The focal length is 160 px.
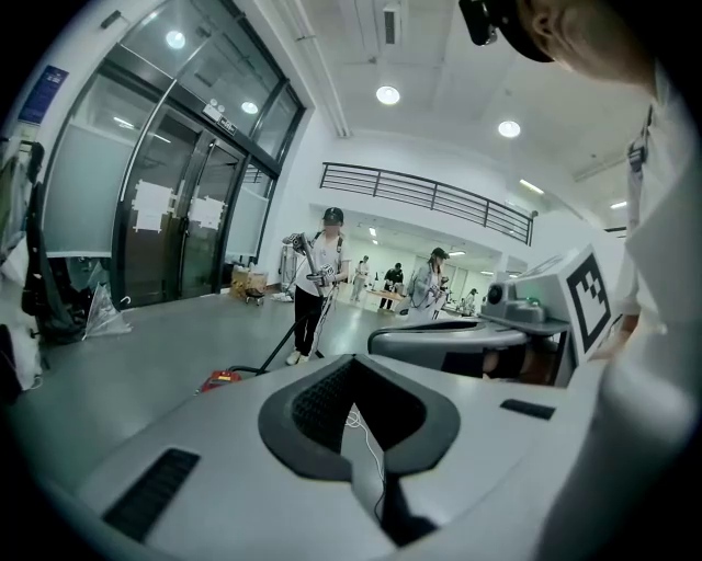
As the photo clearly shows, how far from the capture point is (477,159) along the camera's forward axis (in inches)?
136.49

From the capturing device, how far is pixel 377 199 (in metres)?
3.961

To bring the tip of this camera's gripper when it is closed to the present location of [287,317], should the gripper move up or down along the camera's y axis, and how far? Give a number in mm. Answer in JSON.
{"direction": "down", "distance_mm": 596}

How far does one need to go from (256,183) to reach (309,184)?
4.991 feet

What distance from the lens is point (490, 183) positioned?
138.35 inches

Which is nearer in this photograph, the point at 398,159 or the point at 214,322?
the point at 214,322

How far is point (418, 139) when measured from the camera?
11.880ft

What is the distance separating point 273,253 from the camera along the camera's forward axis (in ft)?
11.229

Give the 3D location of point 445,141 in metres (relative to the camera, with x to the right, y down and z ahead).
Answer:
(2.550, -3.698, 3.397)

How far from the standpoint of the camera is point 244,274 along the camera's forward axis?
2.612 meters

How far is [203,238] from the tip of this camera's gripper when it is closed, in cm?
297.2

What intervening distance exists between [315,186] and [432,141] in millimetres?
3516

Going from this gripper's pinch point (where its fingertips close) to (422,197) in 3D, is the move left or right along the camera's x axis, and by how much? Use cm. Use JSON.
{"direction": "right", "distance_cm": 181.3}

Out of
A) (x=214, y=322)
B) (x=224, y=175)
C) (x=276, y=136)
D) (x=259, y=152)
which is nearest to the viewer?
(x=214, y=322)

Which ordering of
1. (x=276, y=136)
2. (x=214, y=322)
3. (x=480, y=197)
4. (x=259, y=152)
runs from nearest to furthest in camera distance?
(x=214, y=322), (x=259, y=152), (x=276, y=136), (x=480, y=197)

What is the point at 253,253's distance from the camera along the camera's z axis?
3195mm

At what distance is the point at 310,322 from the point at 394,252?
16.629ft

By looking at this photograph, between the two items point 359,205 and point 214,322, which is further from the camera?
point 359,205

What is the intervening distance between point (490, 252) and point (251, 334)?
582.0 cm

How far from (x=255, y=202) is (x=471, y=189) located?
527.1cm

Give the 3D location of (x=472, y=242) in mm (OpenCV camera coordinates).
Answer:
(3203, -923, 3815)

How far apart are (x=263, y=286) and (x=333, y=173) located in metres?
3.481

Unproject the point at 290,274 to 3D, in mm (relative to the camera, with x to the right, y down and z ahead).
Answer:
(-1545, -67, 3969)

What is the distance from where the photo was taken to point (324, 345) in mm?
2119

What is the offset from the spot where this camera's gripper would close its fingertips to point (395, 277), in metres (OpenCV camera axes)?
(1.368, -0.034, 5.061)

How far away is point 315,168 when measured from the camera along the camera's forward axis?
3846 millimetres

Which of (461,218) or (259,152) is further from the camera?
(461,218)
